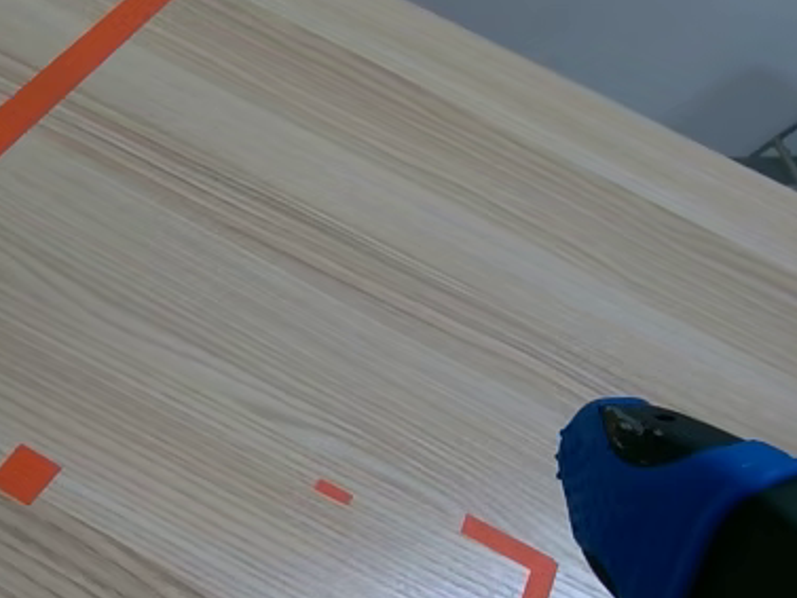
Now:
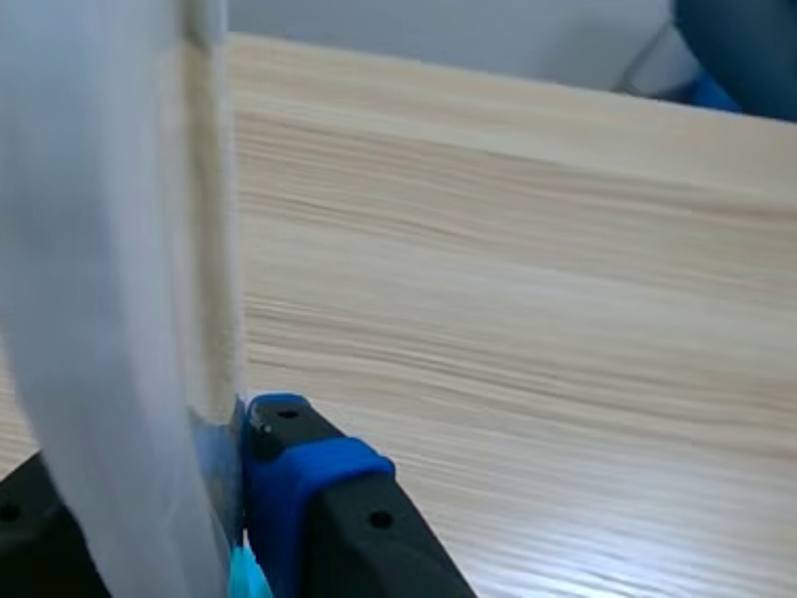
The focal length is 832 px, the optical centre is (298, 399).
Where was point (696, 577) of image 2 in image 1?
hidden
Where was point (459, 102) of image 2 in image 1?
[641, 152]
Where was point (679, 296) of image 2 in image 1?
[772, 373]
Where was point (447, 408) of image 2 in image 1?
[566, 406]
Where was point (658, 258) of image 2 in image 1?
[765, 336]
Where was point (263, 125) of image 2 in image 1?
[476, 126]
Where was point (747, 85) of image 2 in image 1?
out of view
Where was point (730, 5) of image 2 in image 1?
out of view
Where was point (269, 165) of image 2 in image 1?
[474, 163]
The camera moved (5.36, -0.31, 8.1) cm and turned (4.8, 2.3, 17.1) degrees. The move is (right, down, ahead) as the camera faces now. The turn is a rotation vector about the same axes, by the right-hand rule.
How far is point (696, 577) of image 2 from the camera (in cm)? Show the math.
Same point in image 1: hidden, so can't triangulate
Depth ≈ 27.1 cm
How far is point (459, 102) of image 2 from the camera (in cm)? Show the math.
Same point in image 1: (641, 152)
Lens distortion: small
Corrected for the turn = (641, 152) rotated by (-4.8, -2.3, -17.1) degrees = (521, 147)
Shift in x = 521 − 459 = 62 px
Pixels from centre = 521 − 298 = 223 px
Depth = (focal length × move right − pixels from centre × move ahead) / shift = (832 × 5.36 − 223 × 8.1) / 62 = (4459.52 − 1806.3) / 62 = 2653.22 / 62 = 42.8 cm
